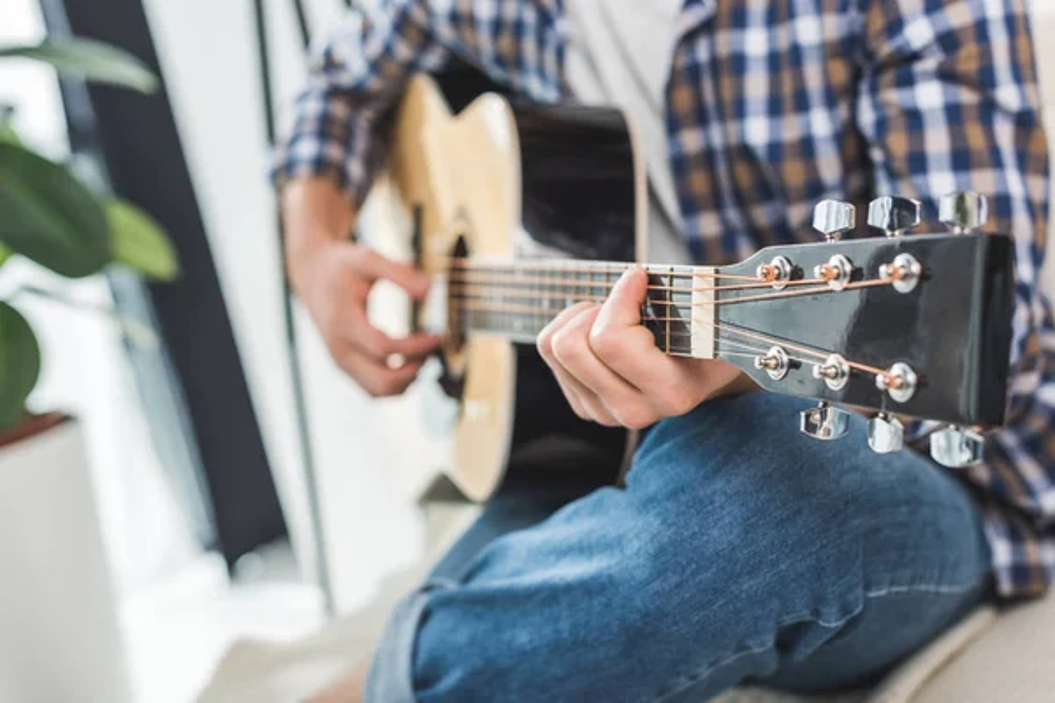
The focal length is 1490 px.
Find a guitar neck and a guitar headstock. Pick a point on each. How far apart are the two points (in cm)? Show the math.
Guitar neck: at (572, 283), depth ≈ 85.3 cm
Guitar headstock: at (880, 324), depth ≈ 65.9 cm
Difference in the image plane ≈ 13.3 cm
Depth difference = 85.3 - 65.9 = 19.4 cm
Distance = sqrt(difference in the image plane^2 + depth difference^2) = sqrt(13.3^2 + 19.4^2) = 23.5 cm
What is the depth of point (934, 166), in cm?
89.4
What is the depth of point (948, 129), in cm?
89.3
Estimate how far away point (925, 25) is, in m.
0.892
